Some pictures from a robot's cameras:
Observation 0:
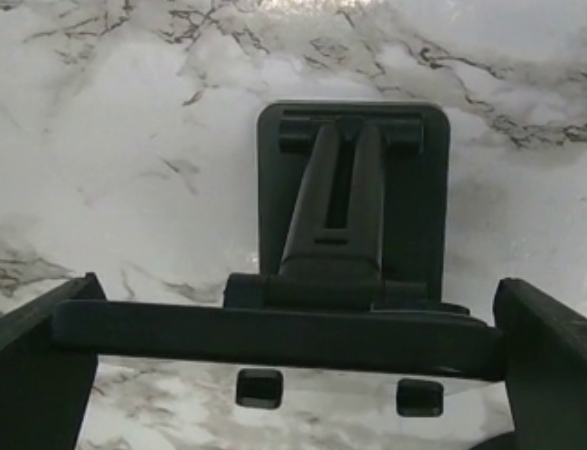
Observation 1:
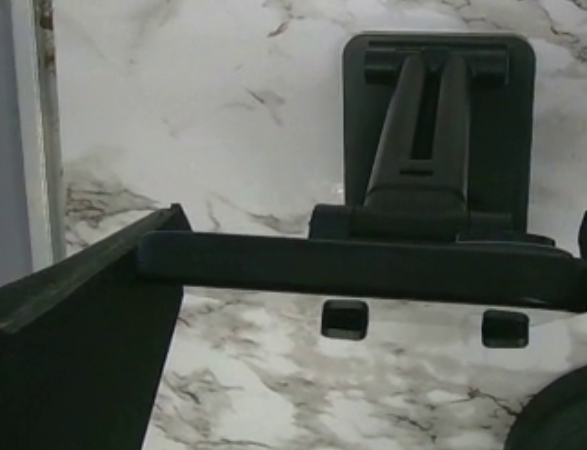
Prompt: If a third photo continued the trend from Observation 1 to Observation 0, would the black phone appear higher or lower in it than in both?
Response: lower

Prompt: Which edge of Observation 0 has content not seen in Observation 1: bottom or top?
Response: top

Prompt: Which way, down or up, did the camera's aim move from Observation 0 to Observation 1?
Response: down

